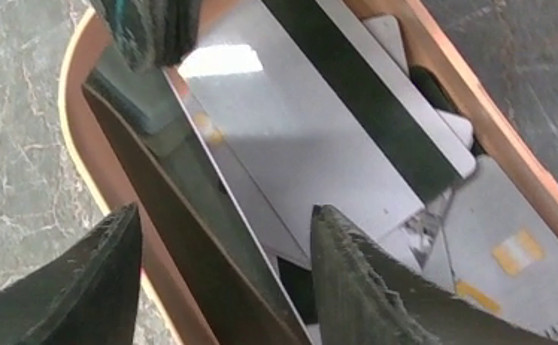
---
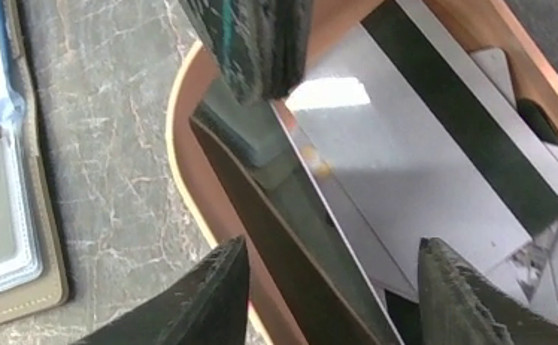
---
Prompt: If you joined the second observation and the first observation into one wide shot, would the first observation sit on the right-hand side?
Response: yes

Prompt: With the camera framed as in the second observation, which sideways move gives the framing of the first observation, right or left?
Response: right

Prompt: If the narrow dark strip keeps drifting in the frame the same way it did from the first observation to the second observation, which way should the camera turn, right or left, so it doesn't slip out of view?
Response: right

